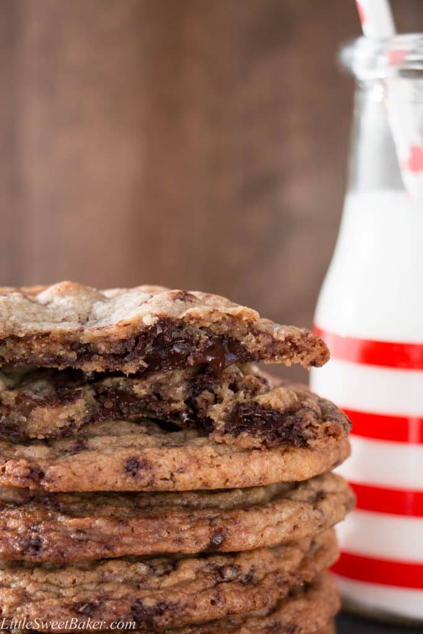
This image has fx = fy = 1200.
Operator: Distance between the bottle neck seen at (372,142) and the melted chocolate chunk seen at (268,425) please
A rough figure will do. Tell me briefly.
Robot: Around 10 centimeters.
Operator: Distance of the melted chocolate chunk seen at (268,425) from the lens? A rough figure will do. Tell me briefly.
Robot: Depth: 26 centimeters.
Operator: Along the viewing direction, how far away is the bottle neck? A rough figure will do. Tell me briefly.
Robot: It's about 32 centimeters away.
